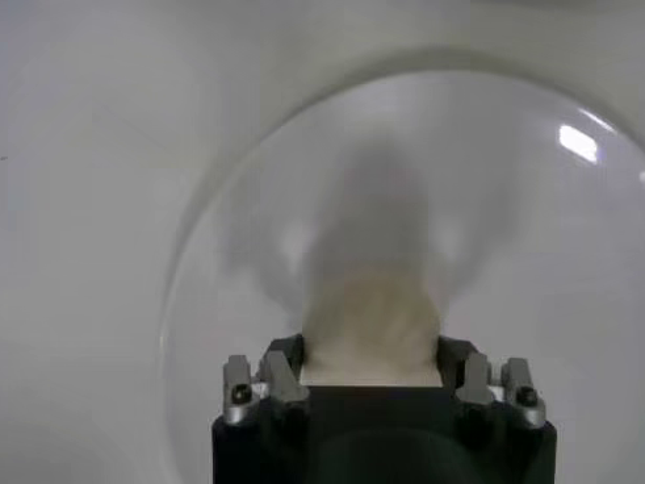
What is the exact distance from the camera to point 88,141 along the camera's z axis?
0.815ft

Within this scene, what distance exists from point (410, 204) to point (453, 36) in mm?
105

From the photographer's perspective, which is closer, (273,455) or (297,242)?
(273,455)

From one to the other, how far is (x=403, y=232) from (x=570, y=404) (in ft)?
0.476

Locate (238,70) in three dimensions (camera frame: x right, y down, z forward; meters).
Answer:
(-0.047, -0.097, 0.251)

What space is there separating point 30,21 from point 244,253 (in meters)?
0.174

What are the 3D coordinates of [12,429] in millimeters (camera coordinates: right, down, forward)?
(-169, 102, 246)

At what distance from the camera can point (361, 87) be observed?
23.2cm

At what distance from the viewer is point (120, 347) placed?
248 mm

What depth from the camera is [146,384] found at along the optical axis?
0.815 ft

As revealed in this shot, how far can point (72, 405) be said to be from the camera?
24.7 cm

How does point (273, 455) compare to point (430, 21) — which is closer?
point (273, 455)

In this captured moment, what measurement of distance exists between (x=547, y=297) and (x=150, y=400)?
0.237 metres

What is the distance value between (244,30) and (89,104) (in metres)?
0.095

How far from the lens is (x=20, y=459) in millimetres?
246

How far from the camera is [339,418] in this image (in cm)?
14.7

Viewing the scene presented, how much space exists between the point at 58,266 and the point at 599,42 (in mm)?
344

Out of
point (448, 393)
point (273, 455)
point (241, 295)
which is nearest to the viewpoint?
point (273, 455)

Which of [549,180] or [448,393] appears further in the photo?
[549,180]

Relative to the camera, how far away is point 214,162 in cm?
25.0

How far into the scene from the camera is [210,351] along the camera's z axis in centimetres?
23.5

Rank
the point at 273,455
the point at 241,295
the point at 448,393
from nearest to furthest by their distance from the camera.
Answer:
the point at 273,455, the point at 448,393, the point at 241,295

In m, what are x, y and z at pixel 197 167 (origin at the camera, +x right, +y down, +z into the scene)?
(-0.070, -0.042, 0.250)
